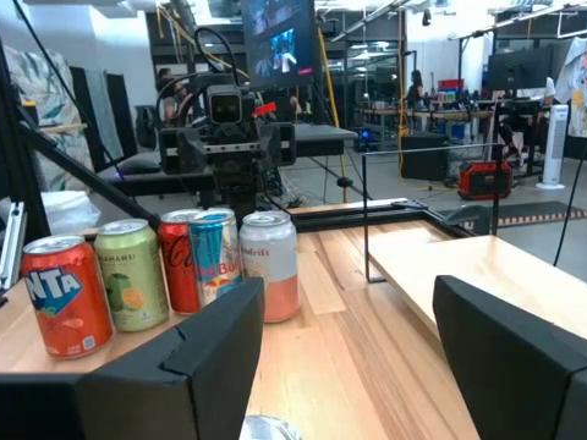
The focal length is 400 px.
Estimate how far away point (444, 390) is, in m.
0.35
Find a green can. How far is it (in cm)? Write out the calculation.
Location: (125, 245)
Edges: (119, 220), (146, 328)
Span in the image = √((146 − 119)² + (328 − 220)²) = 111 px
Real span ≈ 12.9 cm
Depth = focal length × real span / span in the image = 400 × 12.9 / 111 = 46.5 cm
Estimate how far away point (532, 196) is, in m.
3.93
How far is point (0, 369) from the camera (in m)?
0.41
